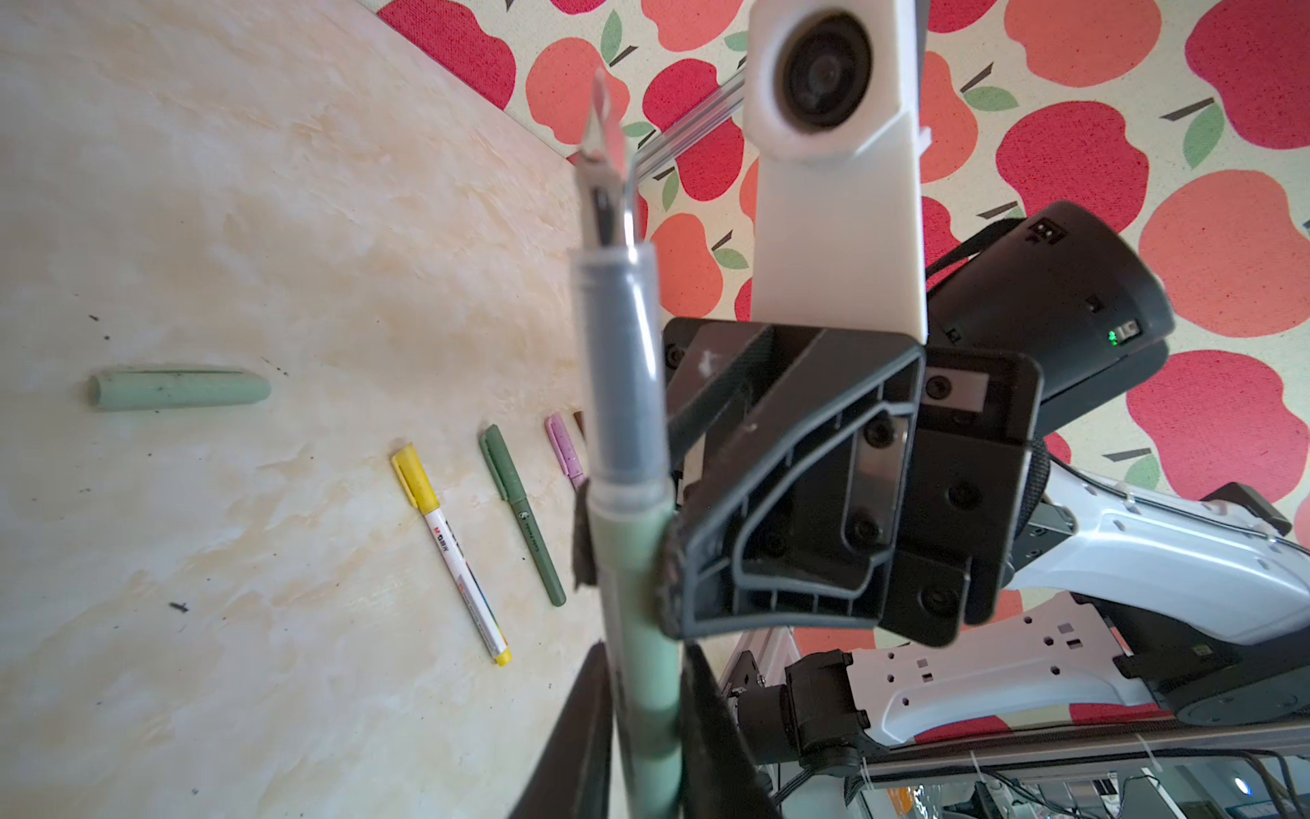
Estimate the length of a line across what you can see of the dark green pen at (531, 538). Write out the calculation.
Physical size ≈ 13.6 cm
Opposite edges: (485, 430), (561, 605)
Size in pixels = √((561 − 485)² + (605 − 430)²) = 191 px
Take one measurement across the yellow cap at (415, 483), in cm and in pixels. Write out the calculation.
Physical size ≈ 4.0 cm
Opposite edges: (400, 450), (429, 513)
Size in pixels = √((429 − 400)² + (513 − 450)²) = 69 px
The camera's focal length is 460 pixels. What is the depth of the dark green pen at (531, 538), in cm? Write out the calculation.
Depth = focal length × physical size / size in pixels = 460 × 13.6 / 191 = 32.8 cm
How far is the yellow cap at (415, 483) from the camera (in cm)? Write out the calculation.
Depth = focal length × physical size / size in pixels = 460 × 4.0 / 69 = 26.7 cm
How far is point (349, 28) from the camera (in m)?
0.406
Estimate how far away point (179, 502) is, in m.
0.194
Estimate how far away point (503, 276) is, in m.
0.458
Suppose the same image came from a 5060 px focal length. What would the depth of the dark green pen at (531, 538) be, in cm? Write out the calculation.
Depth = focal length × physical size / size in pixels = 5060 × 13.6 / 191 = 360.3 cm
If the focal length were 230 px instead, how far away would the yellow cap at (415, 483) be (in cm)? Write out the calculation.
Depth = focal length × physical size / size in pixels = 230 × 4.0 / 69 = 13.3 cm
